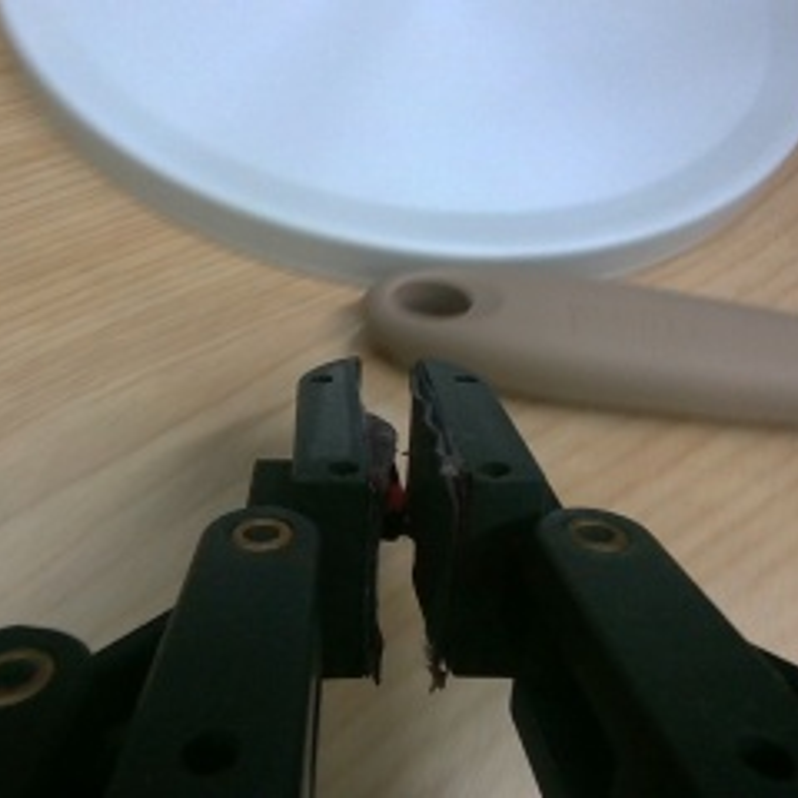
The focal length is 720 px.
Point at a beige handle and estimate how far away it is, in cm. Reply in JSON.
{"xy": [570, 340], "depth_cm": 12.5}
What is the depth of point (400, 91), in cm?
15.8
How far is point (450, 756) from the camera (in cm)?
10.8
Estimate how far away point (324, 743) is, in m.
0.107
